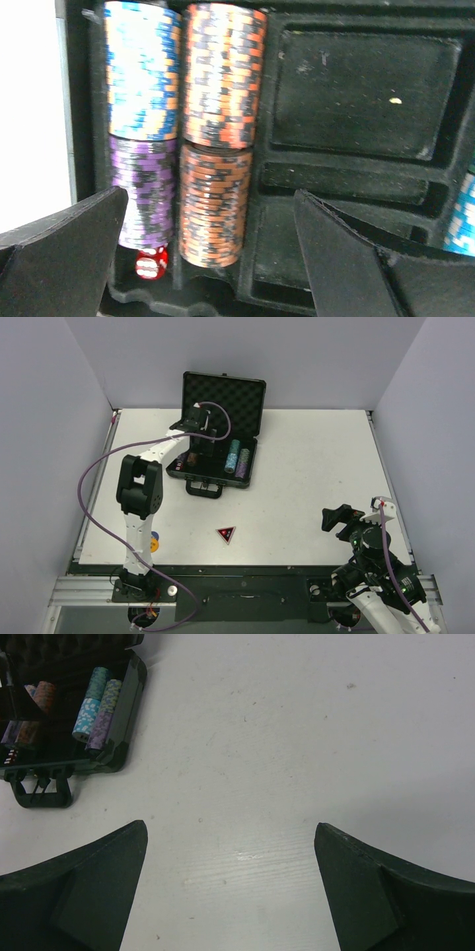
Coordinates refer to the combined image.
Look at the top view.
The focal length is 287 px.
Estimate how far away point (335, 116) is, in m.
0.167
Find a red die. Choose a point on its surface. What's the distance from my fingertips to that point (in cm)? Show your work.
Where the fingertips would meet: pixel (208, 194), depth: about 14.9 cm
Red die: pixel (151, 263), depth: about 20.0 cm
Ahead = object depth - fingertip depth = 20.0 - 14.9 = 5.1 cm
Right of the fingertips: about -4.2 cm
Down from the fingertips: about 5.4 cm
Distance = sqrt(ahead^2 + right^2 + down^2) = sqrt(5.1^2 + (-4.2)^2 + 5.4^2) = 8.5 cm
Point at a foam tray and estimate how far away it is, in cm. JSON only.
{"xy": [362, 92], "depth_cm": 16.0}
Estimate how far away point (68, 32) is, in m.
0.142
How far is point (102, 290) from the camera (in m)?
0.121
